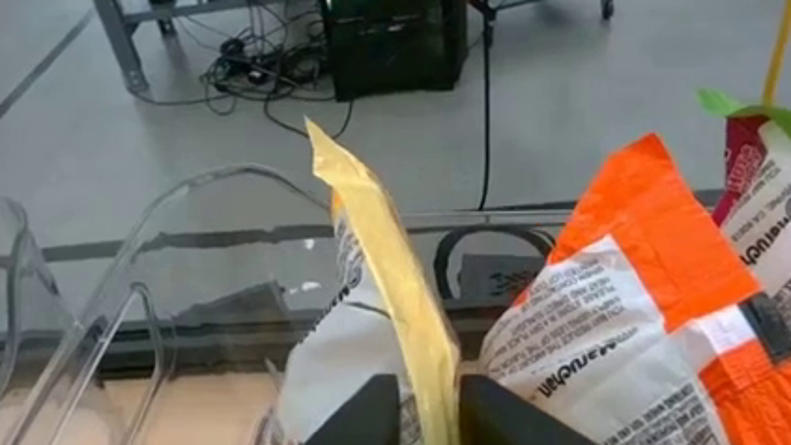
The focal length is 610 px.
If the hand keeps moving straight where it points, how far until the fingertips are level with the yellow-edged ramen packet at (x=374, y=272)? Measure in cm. Roughly 1.6 cm
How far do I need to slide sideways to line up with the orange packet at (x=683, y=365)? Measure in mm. Right: 42 mm
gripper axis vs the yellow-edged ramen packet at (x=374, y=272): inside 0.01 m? Nope
